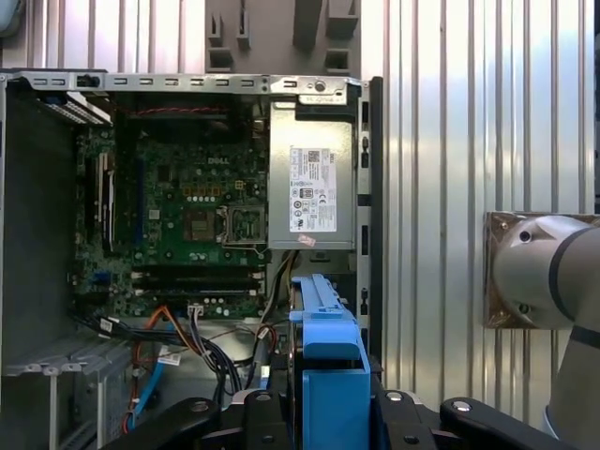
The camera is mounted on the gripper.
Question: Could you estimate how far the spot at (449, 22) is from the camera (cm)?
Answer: 51.1 cm

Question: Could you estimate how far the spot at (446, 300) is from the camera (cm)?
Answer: 50.8 cm

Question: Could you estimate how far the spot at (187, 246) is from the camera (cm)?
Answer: 47.6 cm

